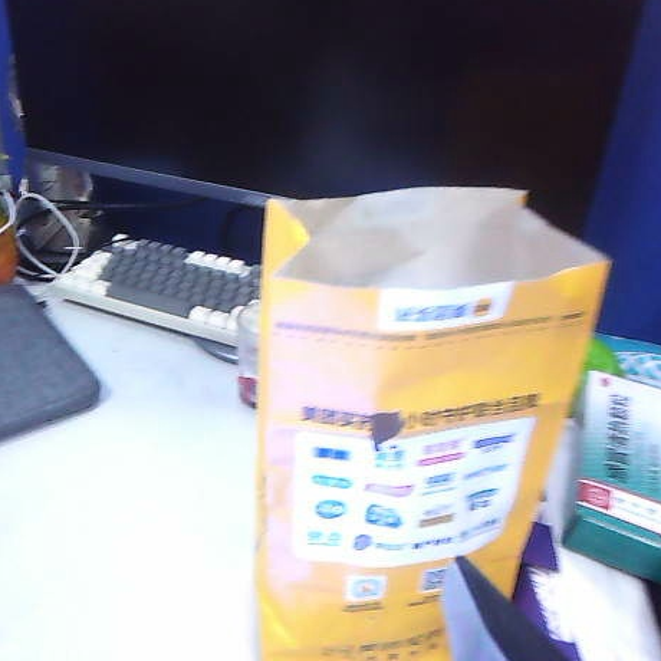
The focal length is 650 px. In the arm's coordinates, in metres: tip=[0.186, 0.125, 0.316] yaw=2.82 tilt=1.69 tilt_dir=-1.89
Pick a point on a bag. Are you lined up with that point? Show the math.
Bag: pixel (423, 447)
Where the gripper would land, going straight down: below the picture
Gap right in the picture ≈ 0.087 m
Gap up in the picture ≈ 0.187 m
Picture right, in the arm's axes = (cos(yaw), sin(yaw)) = (cos(2.82), sin(2.82)) = (-0.949, 0.316)
Picture up, in the arm's axes = (-sin(yaw), cos(yaw)) = (-0.316, -0.949)
Move = gap right × picture right + gap up × picture up = 0.087 × (-0.949, 0.316) + 0.187 × (-0.316, -0.949) = (-0.142, -0.150) m
Goal = tip + move = (0.186, 0.125) + (-0.142, -0.150) = (0.044, -0.025) m
Length of the move = √((-0.142)² + (-0.150)²) = 0.207 m
Lined up (within 0.02 m)? 0.207 ≥ 0.02, so no
